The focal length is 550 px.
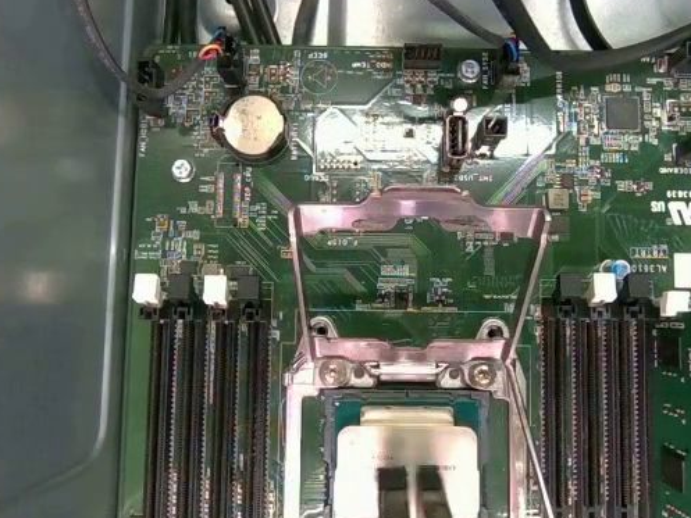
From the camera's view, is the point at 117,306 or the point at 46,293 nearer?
the point at 46,293

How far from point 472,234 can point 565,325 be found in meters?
0.041

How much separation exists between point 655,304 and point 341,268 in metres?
0.099

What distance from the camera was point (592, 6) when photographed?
0.197 metres

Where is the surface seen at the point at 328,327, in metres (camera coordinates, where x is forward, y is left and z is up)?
(0.177, 0.005, -0.022)

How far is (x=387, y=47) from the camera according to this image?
187mm

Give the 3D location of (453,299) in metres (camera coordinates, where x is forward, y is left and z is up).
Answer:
(0.177, -0.035, -0.013)

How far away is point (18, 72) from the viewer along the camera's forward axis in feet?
0.438

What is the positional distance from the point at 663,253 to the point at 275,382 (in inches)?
5.23

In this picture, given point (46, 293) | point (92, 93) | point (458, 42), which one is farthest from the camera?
point (458, 42)

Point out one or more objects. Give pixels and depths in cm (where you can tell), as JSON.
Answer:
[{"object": "small square grey-metal cpu", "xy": [370, 449], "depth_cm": 16.5}, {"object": "green motherboard", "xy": [592, 192], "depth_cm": 17.8}, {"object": "thin silvery frame-shaped cpu cover", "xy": [417, 215]}]

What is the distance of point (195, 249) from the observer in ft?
0.599

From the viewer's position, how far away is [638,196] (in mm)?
177

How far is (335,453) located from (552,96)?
5.35 inches

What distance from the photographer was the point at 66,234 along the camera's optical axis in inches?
6.03

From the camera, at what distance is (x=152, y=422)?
6.87 inches

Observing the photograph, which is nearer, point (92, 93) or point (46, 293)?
point (46, 293)

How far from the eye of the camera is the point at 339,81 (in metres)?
0.186
